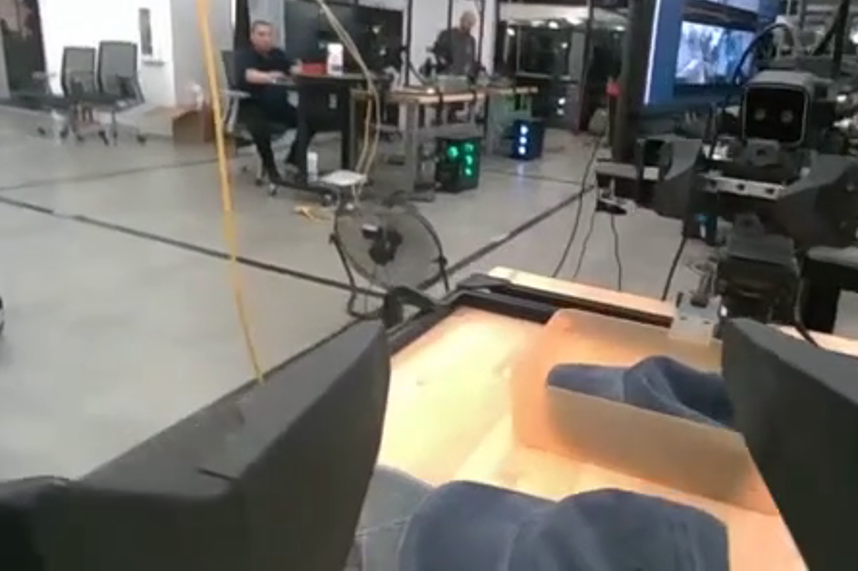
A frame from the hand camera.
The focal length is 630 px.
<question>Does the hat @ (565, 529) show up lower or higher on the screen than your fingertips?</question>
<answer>lower</answer>
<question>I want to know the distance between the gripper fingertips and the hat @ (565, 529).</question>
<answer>32 centimetres</answer>
